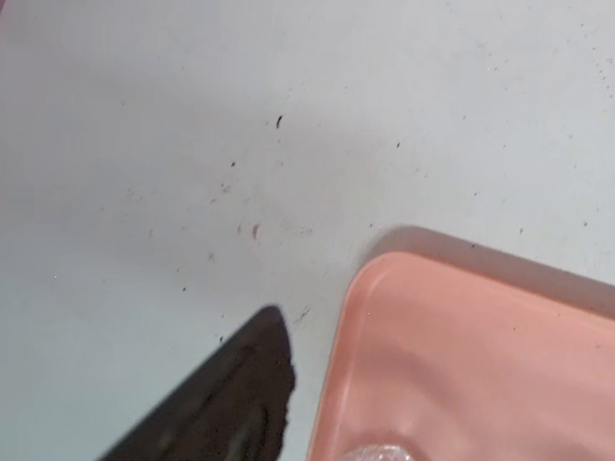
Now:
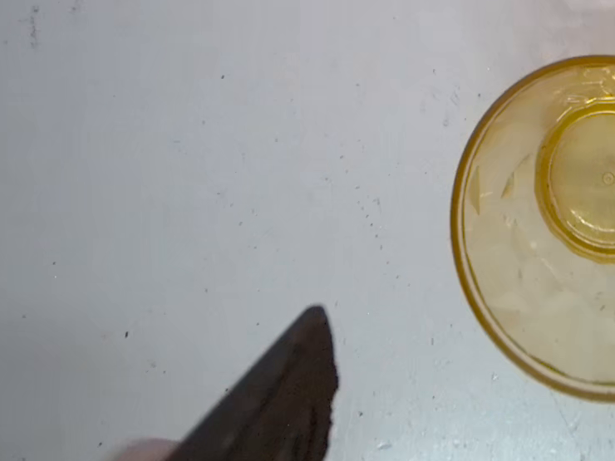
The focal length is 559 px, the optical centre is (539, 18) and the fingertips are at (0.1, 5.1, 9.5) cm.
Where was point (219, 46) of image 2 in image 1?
out of view
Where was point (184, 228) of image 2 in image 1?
[450, 68]
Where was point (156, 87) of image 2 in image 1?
out of view
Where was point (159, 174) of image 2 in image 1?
[432, 28]
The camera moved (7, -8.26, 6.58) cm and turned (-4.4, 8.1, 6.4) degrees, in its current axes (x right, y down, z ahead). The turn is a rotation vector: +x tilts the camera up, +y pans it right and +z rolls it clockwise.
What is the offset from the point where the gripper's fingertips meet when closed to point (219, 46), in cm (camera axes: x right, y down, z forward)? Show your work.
Same point in image 1: out of view, so can't triangulate
Depth by eye ≈ 27.8 cm
Right of the camera = (x - centre x) * depth / focal length = (219 - 539) * 27.8 / 559 = -15.9 cm
Down from the camera = (y - centre y) * depth / focal length = (46 - 18) * 27.8 / 559 = 1.4 cm
From the fingertips = (right, down, depth) - fingertips = (-15.9, 1.4, 27.8) - (0.1, 5.1, 9.5) = (-16.0, -3.7, 18.3) cm
Between the fingers? no
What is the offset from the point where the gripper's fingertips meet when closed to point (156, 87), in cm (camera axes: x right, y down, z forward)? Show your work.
Same point in image 1: out of view, so can't triangulate
Depth by eye ≈ 28.1 cm
Right of the camera ≈ -19.2 cm
Down from the camera ≈ 3.3 cm
From the fingertips = (right, down, depth) - fingertips = (-19.2, 3.3, 28.1) - (0.1, 5.1, 9.5) = (-19.3, -1.8, 18.6) cm
Between the fingers? no
